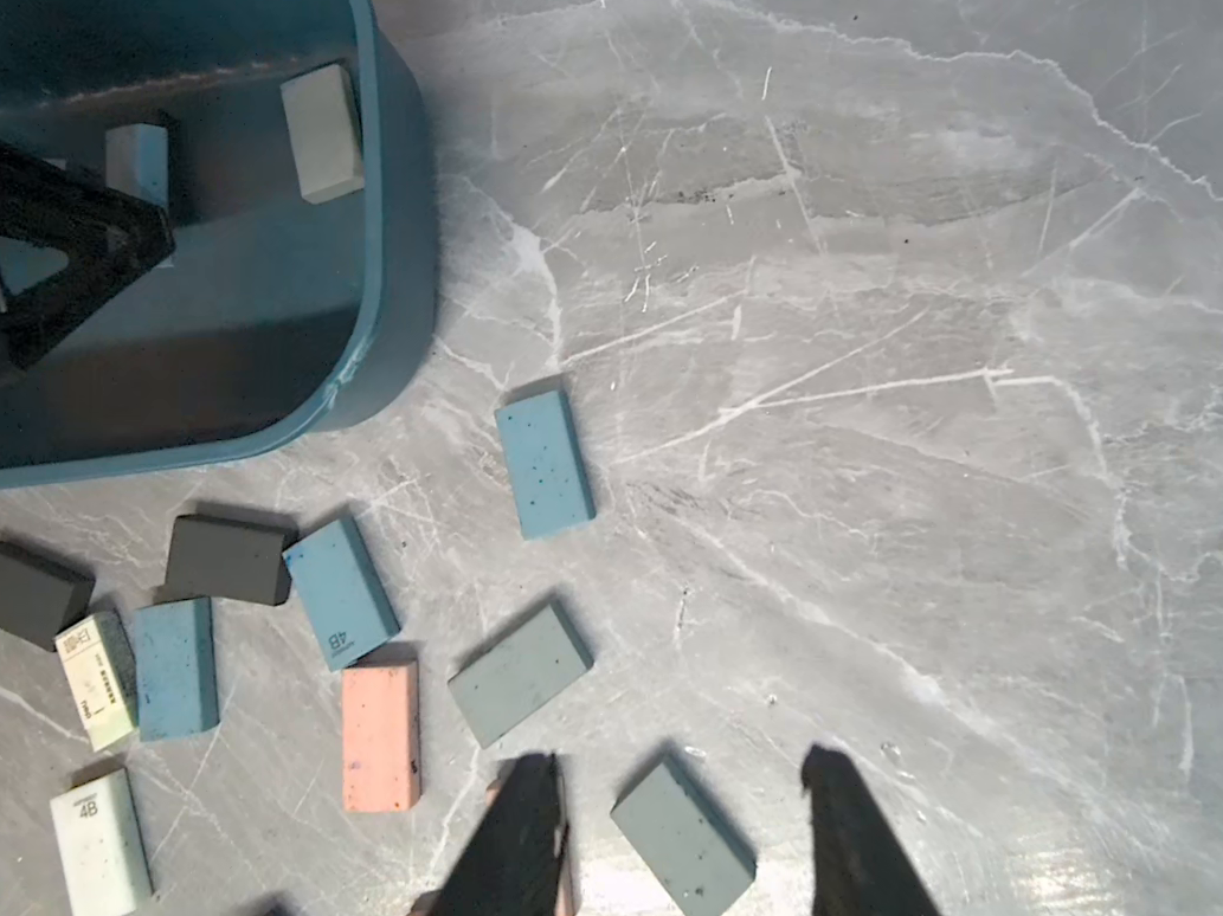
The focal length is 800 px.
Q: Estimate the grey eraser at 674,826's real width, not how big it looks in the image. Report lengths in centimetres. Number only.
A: 3
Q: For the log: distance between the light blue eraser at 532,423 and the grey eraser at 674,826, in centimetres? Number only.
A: 13
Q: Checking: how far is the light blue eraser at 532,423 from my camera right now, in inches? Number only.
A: 11
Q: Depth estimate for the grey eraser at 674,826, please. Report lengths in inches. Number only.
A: 10
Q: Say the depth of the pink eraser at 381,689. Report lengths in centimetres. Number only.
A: 28
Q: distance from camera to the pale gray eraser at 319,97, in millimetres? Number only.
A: 305
